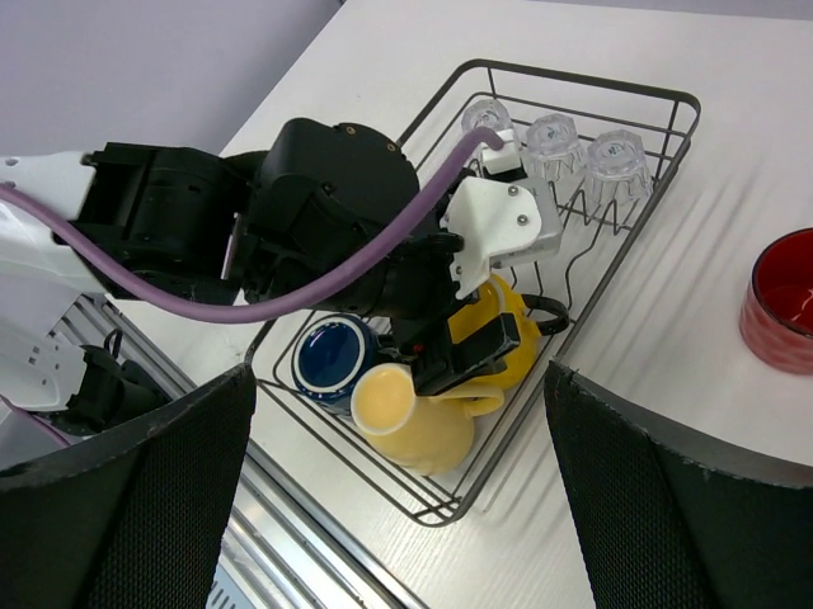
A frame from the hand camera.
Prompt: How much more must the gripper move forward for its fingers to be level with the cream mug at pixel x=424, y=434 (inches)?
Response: Approximately 3.5 inches.

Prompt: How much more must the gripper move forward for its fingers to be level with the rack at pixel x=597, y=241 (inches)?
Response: Approximately 11.5 inches.

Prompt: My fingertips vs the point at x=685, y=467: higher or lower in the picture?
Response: The fingertips are higher in the picture.

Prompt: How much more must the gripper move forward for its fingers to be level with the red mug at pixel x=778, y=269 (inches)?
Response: Approximately 7.2 inches.

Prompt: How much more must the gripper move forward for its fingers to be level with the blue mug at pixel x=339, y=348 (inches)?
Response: Approximately 6.8 inches.

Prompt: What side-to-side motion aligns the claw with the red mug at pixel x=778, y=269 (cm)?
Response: About 29.1 centimetres right.

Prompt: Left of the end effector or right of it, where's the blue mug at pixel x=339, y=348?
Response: That's left.

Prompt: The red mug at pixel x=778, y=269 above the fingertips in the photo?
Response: Yes.

